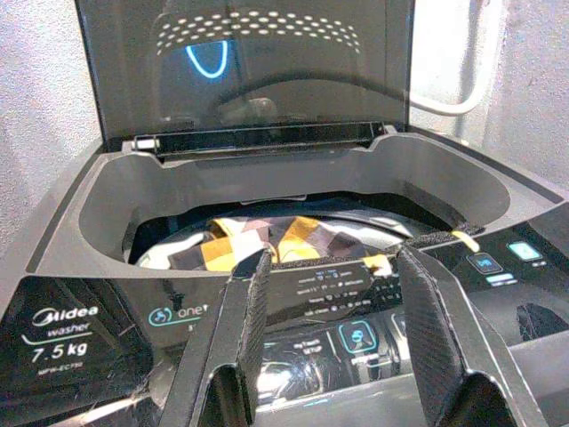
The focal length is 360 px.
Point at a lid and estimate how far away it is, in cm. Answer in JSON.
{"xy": [321, 46], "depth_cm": 48.7}
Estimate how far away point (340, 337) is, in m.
0.191
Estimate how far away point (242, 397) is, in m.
0.072
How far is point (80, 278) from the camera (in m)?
0.219
